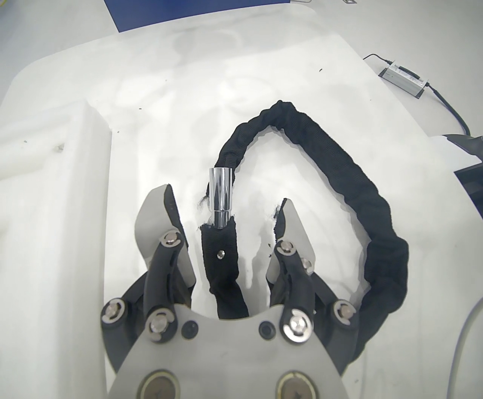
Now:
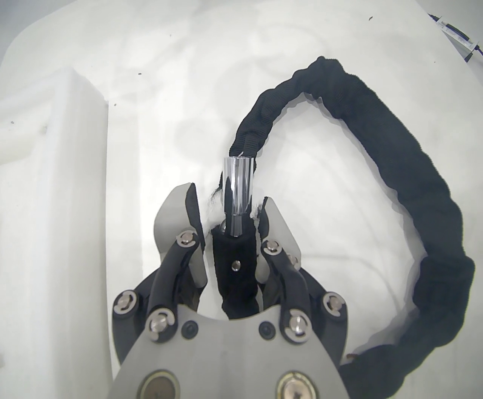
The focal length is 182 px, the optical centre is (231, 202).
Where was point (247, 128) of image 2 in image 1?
[227, 150]
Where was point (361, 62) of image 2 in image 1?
[313, 103]
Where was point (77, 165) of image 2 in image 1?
[86, 177]
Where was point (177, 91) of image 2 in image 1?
[172, 123]
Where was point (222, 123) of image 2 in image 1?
[208, 147]
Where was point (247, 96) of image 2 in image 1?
[227, 128]
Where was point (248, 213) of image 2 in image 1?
[229, 211]
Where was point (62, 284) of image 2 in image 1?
[68, 275]
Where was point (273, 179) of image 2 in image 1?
[248, 189]
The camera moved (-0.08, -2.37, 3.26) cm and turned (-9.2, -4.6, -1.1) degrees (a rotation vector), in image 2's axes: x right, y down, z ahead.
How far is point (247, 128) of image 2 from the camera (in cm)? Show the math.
In image 1: (227, 150)
Lens distortion: small
Without the rotation = (227, 150) rotated by (9.2, 4.6, 1.1) degrees = (243, 117)
Parallax in y = 117 - 128 = -11 px
Pixels from centre = 117 - 202 = -85 px
Depth = (focal length × move down - pixels from centre × move ahead) / parallax = (182 × (-2.37) - (-85) × 3.26) / (-11) = (-431.34 - (-277.1)) / (-11) = -154.24 / (-11) = 14.0 cm
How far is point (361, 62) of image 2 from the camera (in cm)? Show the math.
In image 1: (313, 103)
Lens distortion: too large to triangulate
Estimated depth ≈ 16.2 cm
